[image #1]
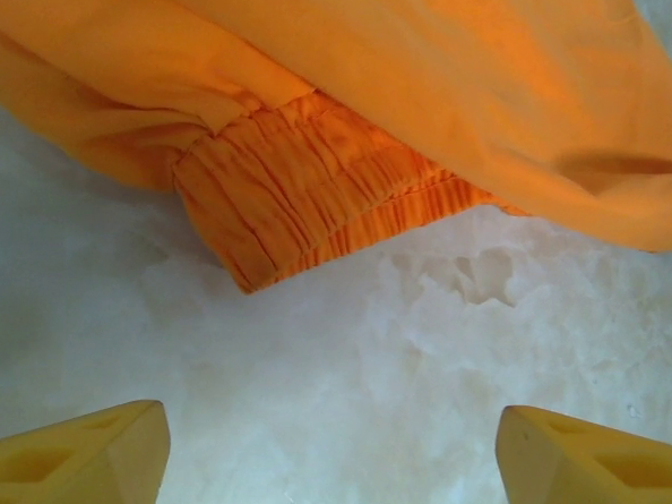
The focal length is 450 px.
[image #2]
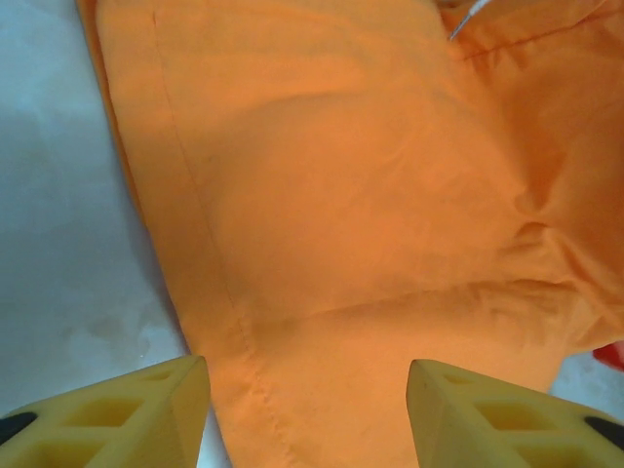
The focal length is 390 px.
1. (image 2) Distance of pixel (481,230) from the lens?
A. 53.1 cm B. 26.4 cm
B. 26.4 cm
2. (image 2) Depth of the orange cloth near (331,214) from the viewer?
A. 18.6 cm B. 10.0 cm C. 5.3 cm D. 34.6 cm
A. 18.6 cm
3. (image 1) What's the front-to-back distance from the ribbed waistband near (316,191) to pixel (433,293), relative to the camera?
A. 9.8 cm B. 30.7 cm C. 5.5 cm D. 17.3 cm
C. 5.5 cm
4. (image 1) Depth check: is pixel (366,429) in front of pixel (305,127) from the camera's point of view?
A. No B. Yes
A. No
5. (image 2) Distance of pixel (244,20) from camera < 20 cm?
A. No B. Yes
B. Yes
